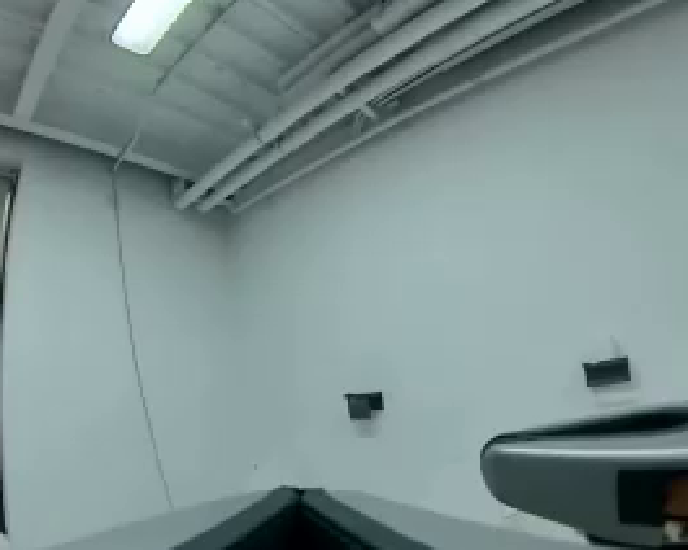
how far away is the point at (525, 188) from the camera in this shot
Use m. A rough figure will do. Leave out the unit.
1.7
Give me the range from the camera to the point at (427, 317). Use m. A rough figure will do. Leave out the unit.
1.9
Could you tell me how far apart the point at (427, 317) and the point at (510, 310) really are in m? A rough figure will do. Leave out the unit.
0.4
